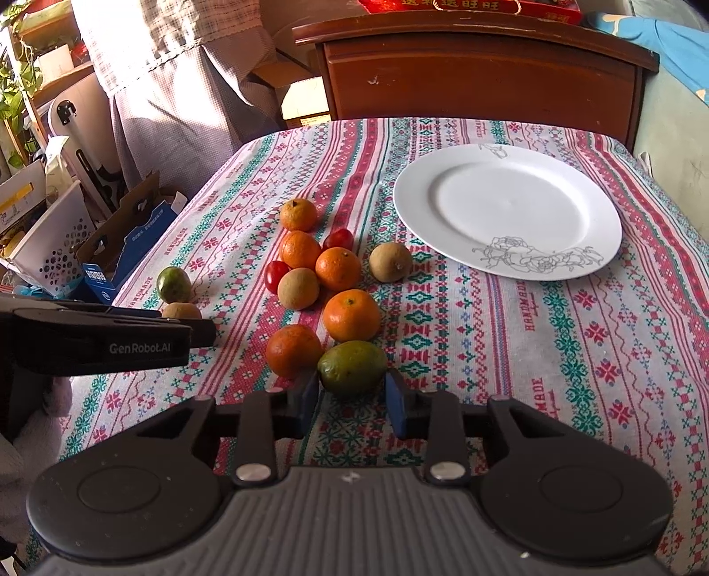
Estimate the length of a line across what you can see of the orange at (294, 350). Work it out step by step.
Physical span: about 3.2 cm
Edges: (267, 364), (318, 339)
Span in the image = sqrt((318 - 267)^2 + (364 - 339)^2) = 57 px
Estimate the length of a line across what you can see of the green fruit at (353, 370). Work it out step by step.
Physical span: about 2.5 cm
Edges: (344, 342), (362, 393)
Span in the image = sqrt((362 - 344)^2 + (393 - 342)^2) = 54 px
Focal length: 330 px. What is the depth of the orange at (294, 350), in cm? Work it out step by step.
Depth = focal length * physical span / span in the image = 330 * 3.2 / 57 = 18.5 cm
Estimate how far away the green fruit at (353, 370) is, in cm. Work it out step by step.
Depth = focal length * physical span / span in the image = 330 * 2.5 / 54 = 15.3 cm
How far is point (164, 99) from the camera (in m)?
0.458
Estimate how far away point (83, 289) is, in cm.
54.6
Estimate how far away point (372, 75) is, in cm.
36.5
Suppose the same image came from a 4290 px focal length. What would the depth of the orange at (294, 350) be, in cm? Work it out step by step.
Depth = focal length * physical span / span in the image = 4290 * 3.2 / 57 = 240.8 cm
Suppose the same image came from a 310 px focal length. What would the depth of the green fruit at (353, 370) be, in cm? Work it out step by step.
Depth = focal length * physical span / span in the image = 310 * 2.5 / 54 = 14.4 cm
